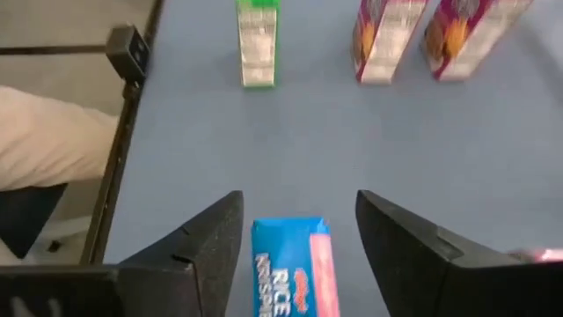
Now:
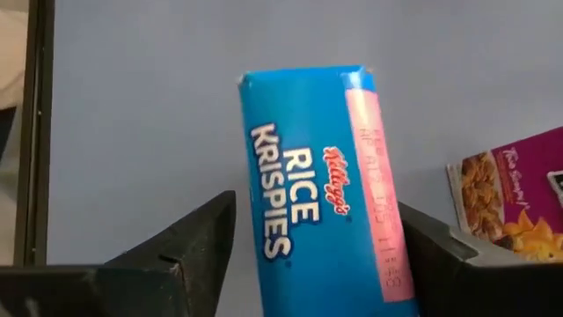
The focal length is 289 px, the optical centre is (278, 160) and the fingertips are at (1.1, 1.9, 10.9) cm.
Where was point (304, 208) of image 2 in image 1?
[281, 307]
